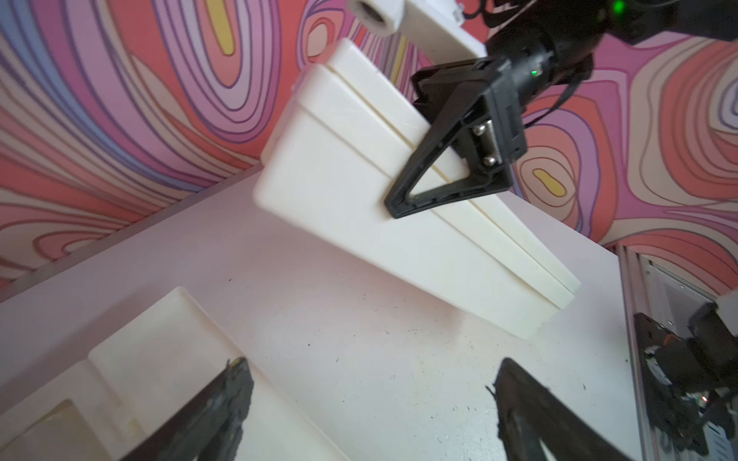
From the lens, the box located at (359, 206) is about 16.6 centimetres away.
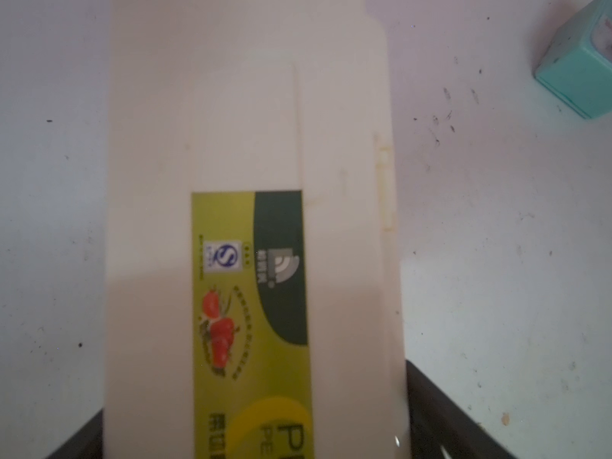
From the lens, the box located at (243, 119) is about 6.8 centimetres away.
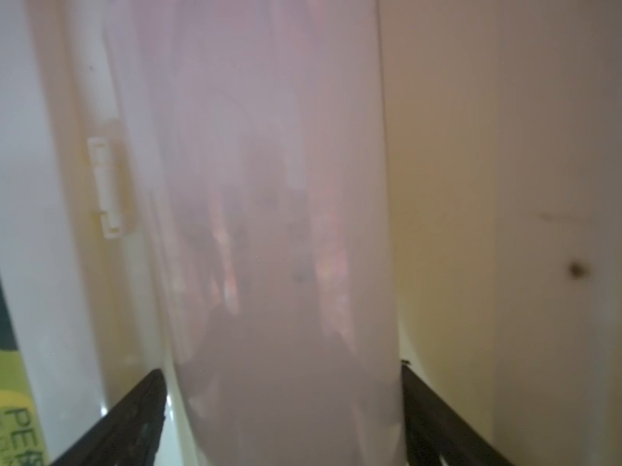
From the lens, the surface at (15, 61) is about 6.3 centimetres away.
